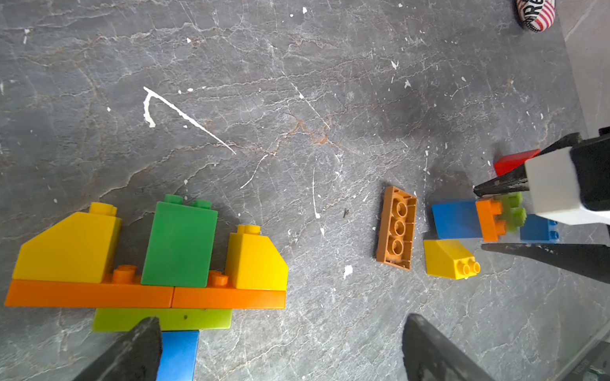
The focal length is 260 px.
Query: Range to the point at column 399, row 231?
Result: 24.7 centimetres
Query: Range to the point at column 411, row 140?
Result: 28.3 centimetres
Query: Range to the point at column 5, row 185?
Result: 11.9 centimetres
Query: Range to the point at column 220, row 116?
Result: 18.1 centimetres
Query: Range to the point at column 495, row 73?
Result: 39.6 centimetres
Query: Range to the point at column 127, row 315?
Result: 11.5 centimetres
